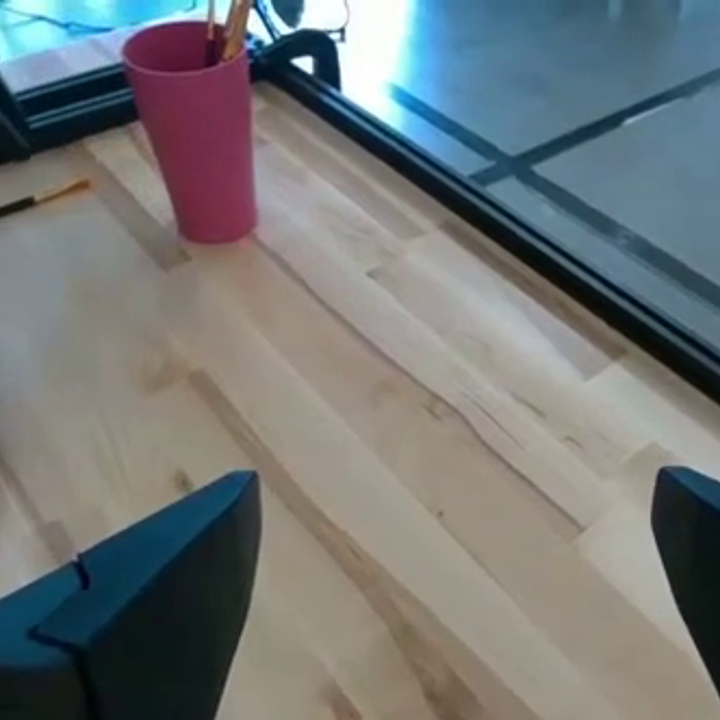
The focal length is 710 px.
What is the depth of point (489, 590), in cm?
34.1
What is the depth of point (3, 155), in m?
0.564
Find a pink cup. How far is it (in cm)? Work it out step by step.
Pixel: (191, 98)
Opposite edges: (152, 145), (250, 116)
Span in pixels = sqrt((250 - 152)^2 + (145 - 116)^2) = 102 px
True span: about 6.5 cm
Distance from the camera = focal length * true span / span in pixels = 710 * 6.5 / 102 = 45.2 cm
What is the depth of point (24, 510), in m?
0.363
